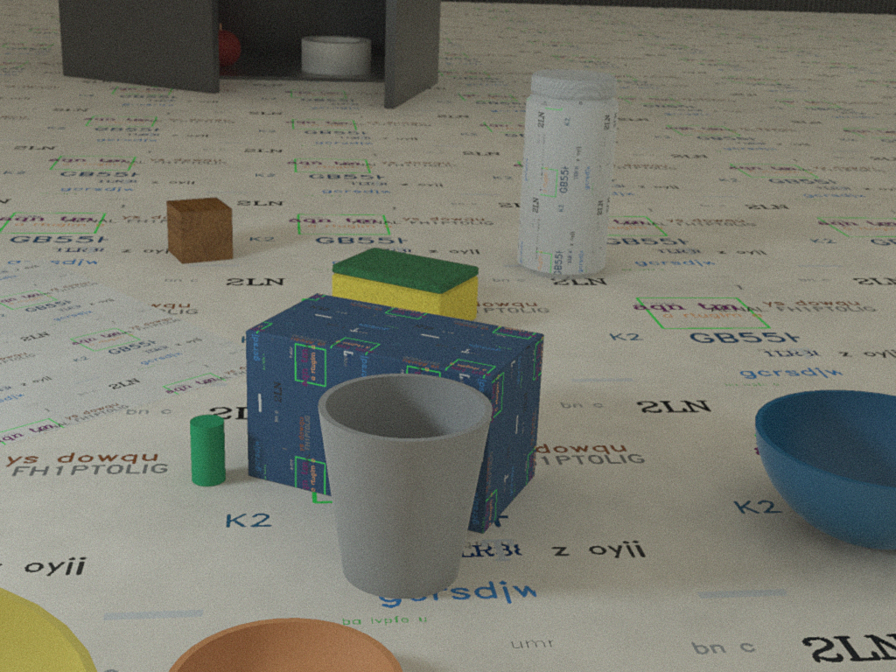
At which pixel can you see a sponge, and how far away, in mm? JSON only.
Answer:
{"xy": [409, 283], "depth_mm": 813}

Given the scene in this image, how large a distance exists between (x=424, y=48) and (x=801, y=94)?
0.622 metres

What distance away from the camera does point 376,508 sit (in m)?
0.497

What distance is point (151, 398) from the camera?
2.319ft

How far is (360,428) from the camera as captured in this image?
54.3cm

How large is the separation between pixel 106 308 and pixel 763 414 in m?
0.467

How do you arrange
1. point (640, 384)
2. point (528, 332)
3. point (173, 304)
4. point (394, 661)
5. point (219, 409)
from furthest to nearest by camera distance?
1. point (173, 304)
2. point (640, 384)
3. point (219, 409)
4. point (528, 332)
5. point (394, 661)

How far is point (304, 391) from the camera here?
1.931ft

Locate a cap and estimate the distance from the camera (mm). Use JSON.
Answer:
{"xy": [207, 450], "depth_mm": 599}

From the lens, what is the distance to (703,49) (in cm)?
253.5

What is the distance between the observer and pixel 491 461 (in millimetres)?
563

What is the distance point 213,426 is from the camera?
0.597m

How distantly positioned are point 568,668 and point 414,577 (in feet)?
0.250

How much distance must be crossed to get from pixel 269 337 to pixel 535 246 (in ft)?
1.323

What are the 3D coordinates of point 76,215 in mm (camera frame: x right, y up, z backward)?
(-326, 106, -1086)

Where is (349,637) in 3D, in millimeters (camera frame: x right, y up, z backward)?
(-37, -113, -462)

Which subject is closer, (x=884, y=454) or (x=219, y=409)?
(x=884, y=454)

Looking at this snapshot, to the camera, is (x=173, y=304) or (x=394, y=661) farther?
(x=173, y=304)

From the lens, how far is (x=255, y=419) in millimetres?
606
